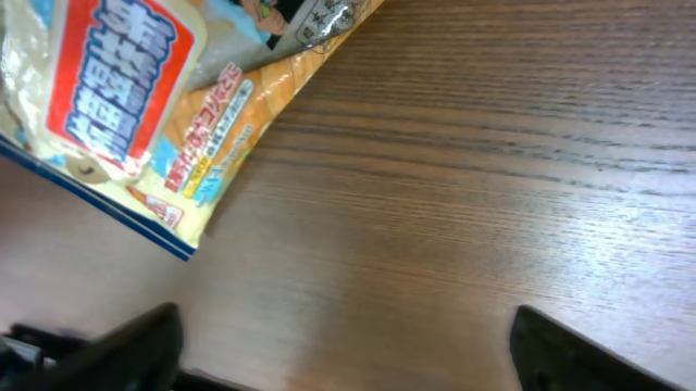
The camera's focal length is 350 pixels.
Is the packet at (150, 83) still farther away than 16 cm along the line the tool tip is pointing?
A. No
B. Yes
A
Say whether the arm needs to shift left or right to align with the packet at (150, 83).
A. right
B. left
B
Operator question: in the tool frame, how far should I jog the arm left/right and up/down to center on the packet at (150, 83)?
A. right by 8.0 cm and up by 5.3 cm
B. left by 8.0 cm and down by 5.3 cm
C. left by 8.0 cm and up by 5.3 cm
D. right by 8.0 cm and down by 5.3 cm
C
